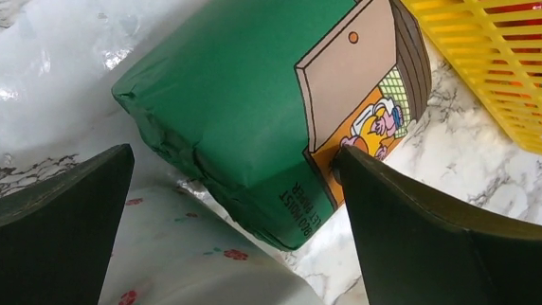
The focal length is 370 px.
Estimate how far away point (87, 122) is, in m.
0.20
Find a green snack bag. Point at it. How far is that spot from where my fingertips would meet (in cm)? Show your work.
Where the fingertips would meet: at (233, 155), depth ≈ 14.9 cm
Green snack bag: at (302, 63), depth ≈ 13.5 cm
Ahead = object depth − fingertip depth = 13.5 − 14.9 = -1.4 cm
Right of the fingertips ≈ 2.6 cm
Down from the fingertips ≈ -3.5 cm
Straight-line distance = √(ahead² + right² + down²) = √((-1.4)² + 2.6² + (-3.5)²) = 4.6 cm
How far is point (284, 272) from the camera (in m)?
0.13
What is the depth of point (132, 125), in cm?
21.3
